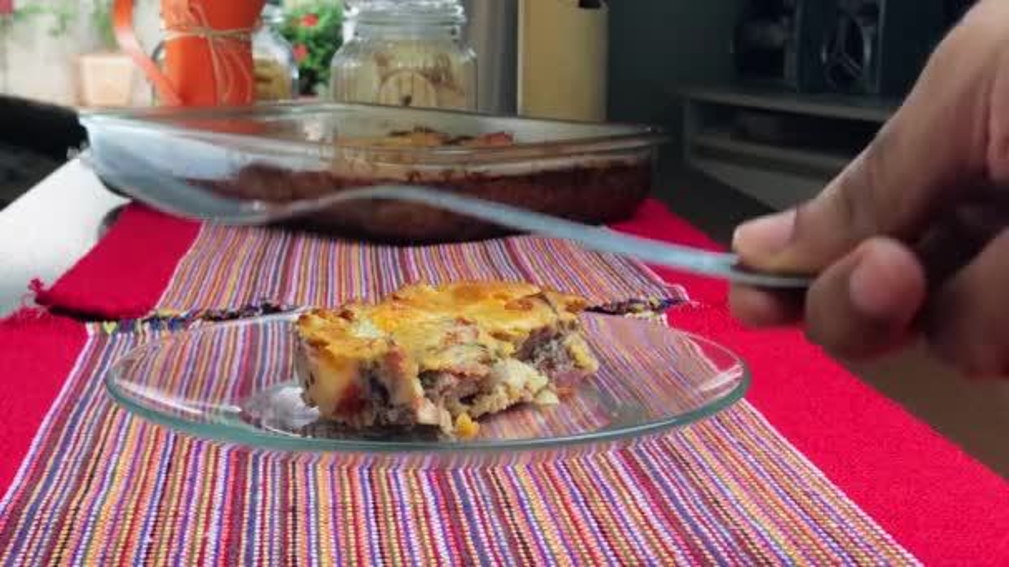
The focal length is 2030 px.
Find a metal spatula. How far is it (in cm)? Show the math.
Location: (435, 198)
Endpoints: (82, 158), (809, 282)
Apparent span = √((809 − 82)² + (282 − 158)²) = 737 px
Physical span ≈ 21.5 cm
Depth = focal length × physical span / apparent span = 2030 × 21.5 / 737 = 59.2 cm
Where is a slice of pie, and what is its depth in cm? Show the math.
Location: (442, 355)
Endpoints: (299, 372), (584, 339)
Apparent span = √((584 − 299)² + (372 − 339)²) = 287 px
Physical span ≈ 8.8 cm
Depth = focal length × physical span / apparent span = 2030 × 8.8 / 287 = 62.2 cm
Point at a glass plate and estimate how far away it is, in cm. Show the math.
Location: (276, 413)
Endpoints: (112, 393), (744, 388)
Apparent span = √((744 − 112)² + (393 − 388)²) = 632 px
Physical span ≈ 19.5 cm
Depth = focal length × physical span / apparent span = 2030 × 19.5 / 632 = 62.6 cm
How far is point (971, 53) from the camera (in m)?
0.527
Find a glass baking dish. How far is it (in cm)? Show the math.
Location: (370, 158)
Endpoints: (92, 148), (649, 178)
Apparent span = √((649 − 92)² + (178 − 148)²) = 558 px
Physical span ≈ 27.5 cm
Depth = focal length × physical span / apparent span = 2030 × 27.5 / 558 = 100.0 cm
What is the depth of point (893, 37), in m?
1.217
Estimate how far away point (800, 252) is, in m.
0.542
